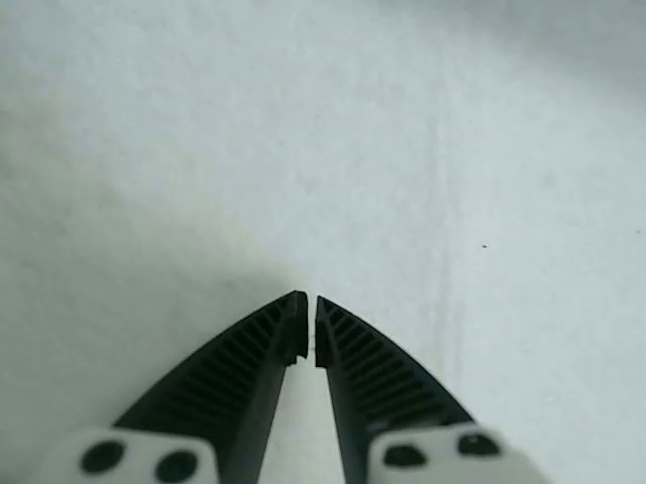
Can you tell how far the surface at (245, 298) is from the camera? about 131 millimeters
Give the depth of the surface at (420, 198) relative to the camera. about 141 millimeters
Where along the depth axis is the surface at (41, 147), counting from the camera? about 124 millimeters
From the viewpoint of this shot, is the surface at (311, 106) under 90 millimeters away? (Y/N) N
